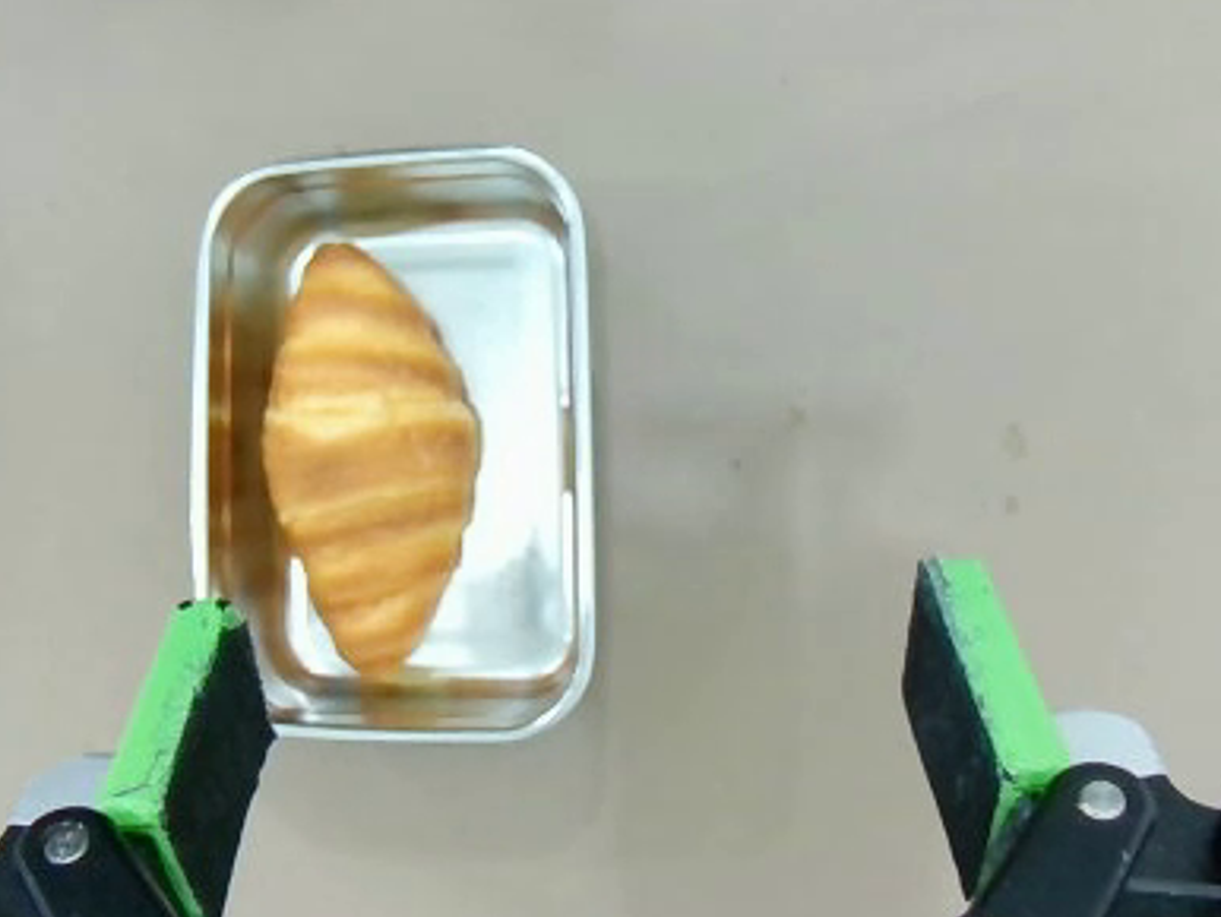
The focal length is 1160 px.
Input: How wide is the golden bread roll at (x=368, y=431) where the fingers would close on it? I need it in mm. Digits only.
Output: 68
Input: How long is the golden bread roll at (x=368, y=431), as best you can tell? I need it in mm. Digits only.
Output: 128
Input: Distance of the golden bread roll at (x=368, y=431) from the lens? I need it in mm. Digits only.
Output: 357
